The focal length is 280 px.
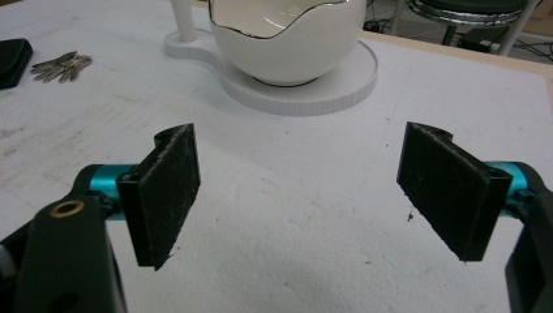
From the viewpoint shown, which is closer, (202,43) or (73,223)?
(73,223)

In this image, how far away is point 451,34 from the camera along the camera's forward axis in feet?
3.07

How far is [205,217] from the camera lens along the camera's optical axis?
0.18 meters

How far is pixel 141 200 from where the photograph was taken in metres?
0.07

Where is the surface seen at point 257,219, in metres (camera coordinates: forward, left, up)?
(0.180, 0.011, -0.040)

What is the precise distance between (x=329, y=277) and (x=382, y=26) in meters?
1.87

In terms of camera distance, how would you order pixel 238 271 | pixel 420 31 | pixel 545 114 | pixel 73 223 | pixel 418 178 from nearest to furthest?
pixel 73 223, pixel 418 178, pixel 238 271, pixel 545 114, pixel 420 31

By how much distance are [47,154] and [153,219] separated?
0.680 ft

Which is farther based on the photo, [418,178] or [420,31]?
[420,31]

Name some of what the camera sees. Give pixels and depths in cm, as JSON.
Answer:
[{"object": "white bowl", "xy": [287, 35], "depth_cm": 20.1}]

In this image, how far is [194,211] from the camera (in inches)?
7.26

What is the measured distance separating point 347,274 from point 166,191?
11.4 centimetres

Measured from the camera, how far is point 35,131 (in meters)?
0.24

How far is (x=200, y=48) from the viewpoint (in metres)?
0.32

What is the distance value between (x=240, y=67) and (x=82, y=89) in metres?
0.17

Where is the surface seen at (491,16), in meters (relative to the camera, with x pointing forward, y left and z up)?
(0.785, -0.603, 0.394)

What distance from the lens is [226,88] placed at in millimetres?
278

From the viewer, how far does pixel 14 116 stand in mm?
262
